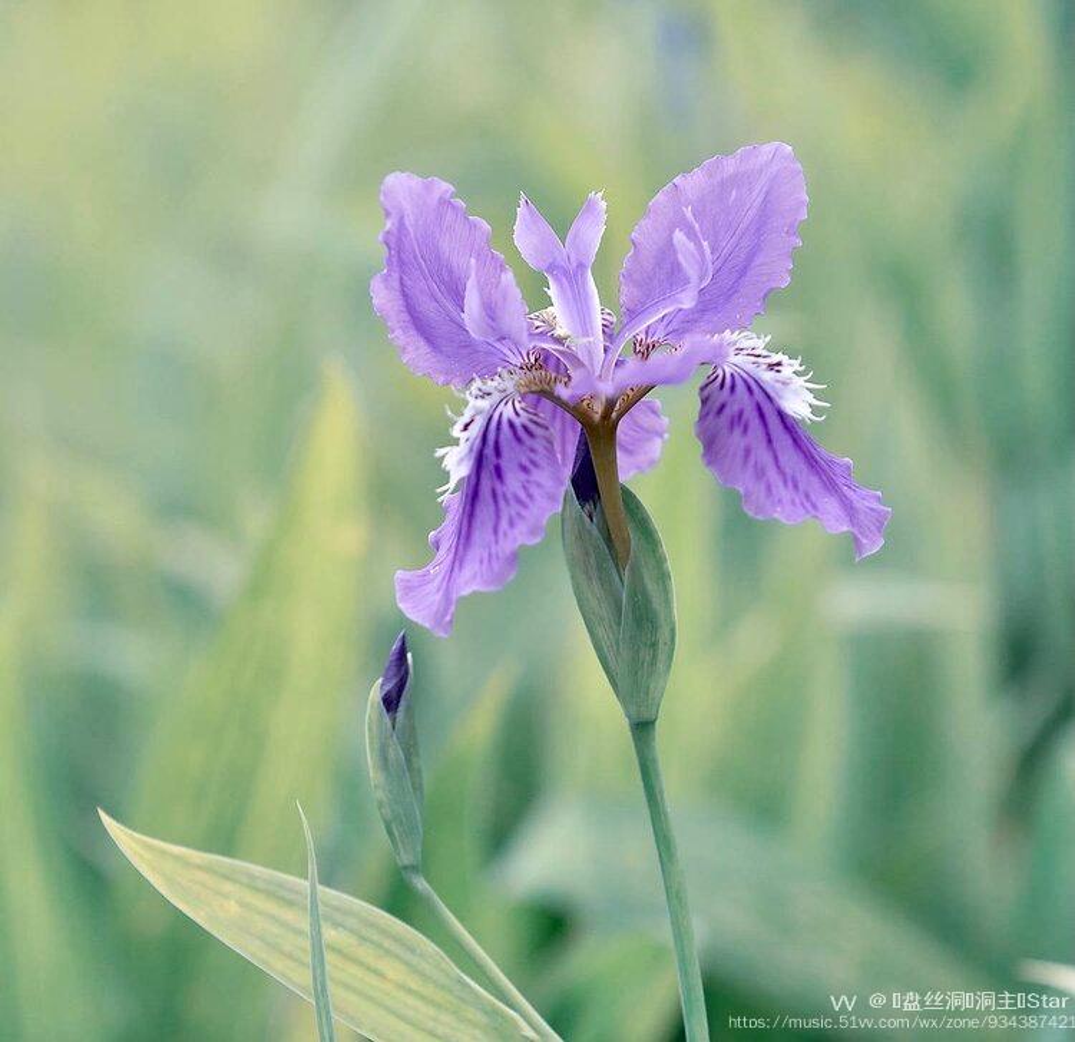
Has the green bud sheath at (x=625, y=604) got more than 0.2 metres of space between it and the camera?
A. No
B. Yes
B
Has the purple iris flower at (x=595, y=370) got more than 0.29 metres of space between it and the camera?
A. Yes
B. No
A
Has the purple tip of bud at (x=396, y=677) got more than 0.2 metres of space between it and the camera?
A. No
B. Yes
B
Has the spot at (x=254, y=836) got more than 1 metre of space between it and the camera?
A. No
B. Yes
A
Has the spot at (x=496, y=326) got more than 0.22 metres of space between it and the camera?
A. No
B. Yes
B
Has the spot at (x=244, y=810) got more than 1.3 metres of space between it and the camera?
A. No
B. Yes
A
